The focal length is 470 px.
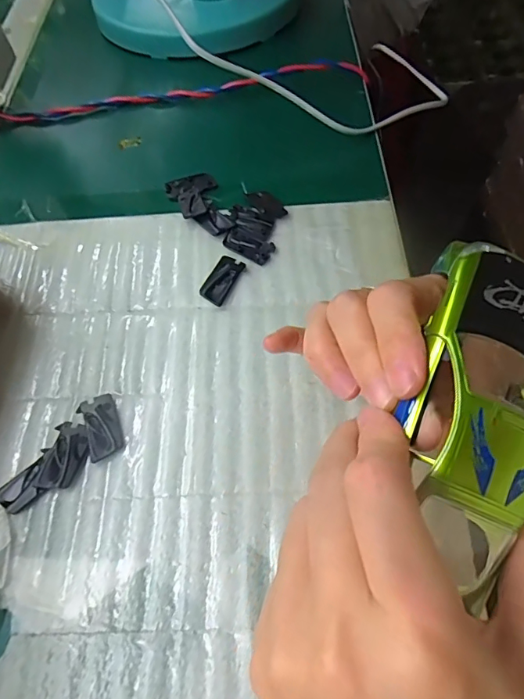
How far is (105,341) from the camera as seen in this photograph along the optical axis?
0.268 metres

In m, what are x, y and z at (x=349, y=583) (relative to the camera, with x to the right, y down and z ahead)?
(0.021, 0.056, 0.113)

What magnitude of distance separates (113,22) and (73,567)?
1.449ft

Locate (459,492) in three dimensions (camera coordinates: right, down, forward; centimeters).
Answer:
(5.6, 4.1, 13.5)

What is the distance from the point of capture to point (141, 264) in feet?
0.965

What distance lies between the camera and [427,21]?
4.356 ft

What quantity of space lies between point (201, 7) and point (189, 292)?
1.008 ft

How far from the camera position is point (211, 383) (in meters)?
0.250

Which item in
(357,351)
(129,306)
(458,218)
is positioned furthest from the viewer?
(458,218)

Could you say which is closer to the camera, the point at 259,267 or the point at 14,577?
the point at 14,577

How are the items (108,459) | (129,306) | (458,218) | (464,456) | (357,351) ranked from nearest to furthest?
(464,456)
(357,351)
(108,459)
(129,306)
(458,218)

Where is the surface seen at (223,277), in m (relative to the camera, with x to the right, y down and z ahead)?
(-0.023, -0.043, 0.281)

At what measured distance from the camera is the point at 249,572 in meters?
0.203

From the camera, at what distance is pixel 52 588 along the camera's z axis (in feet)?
0.674

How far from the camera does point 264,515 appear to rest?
216 mm

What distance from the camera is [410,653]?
9.8 cm

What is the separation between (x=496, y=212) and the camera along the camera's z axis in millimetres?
800

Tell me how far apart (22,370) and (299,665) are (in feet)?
0.713

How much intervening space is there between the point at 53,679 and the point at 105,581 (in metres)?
0.038

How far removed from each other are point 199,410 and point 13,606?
0.115m

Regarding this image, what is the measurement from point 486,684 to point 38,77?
2.085 ft

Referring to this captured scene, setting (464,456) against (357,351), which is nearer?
(464,456)

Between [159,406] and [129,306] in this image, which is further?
[129,306]
